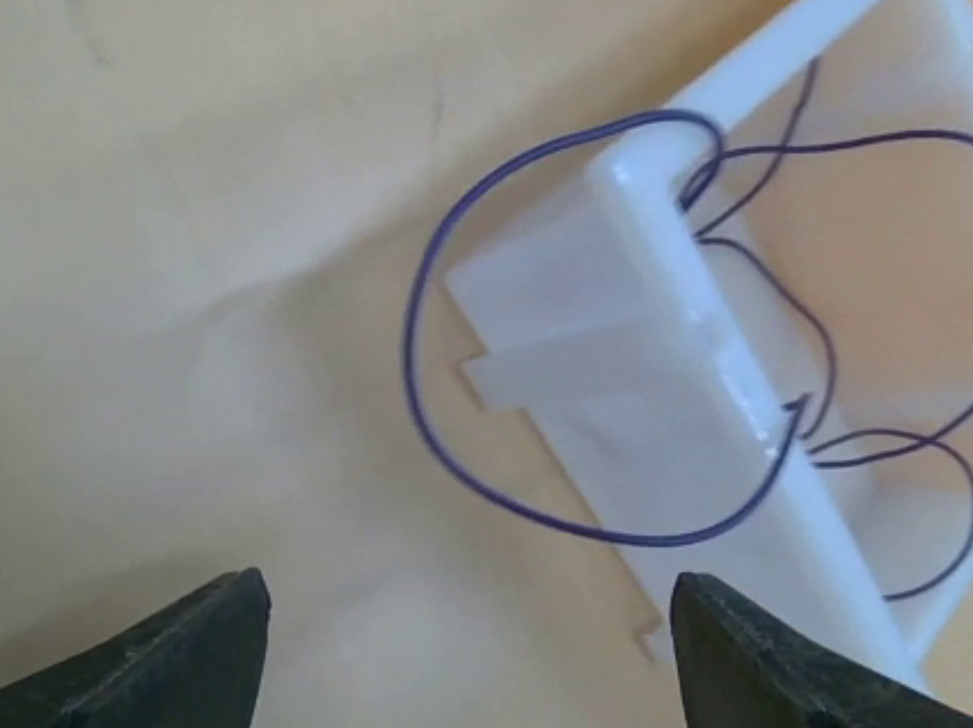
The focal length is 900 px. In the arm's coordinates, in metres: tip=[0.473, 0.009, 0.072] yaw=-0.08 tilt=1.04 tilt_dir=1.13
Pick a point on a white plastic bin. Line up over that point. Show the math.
White plastic bin: at (646, 351)
Where the gripper would land: (340, 576)
Gap right in the image ≈ 0.037 m
Gap up in the image ≈ 0.043 m
Image right, in the arm's axes = (cos(yaw), sin(yaw)) = (cos(-0.08), sin(-0.08)) = (0.997, -0.080)
Image up, in the arm's axes = (-sin(yaw), cos(yaw)) = (0.080, 0.997)
Move = gap right × image right + gap up × image up = 0.037 × (0.997, -0.080) + 0.043 × (0.080, 0.997) = (0.040, 0.040) m
Target = tip + move = (0.473, 0.009) + (0.040, 0.040) = (0.513, 0.049) m
Distance to move = √(0.040² + 0.040²) = 0.057 m
Lined up to begin with (within 0.02 m)? 0.057 ≥ 0.02, so no
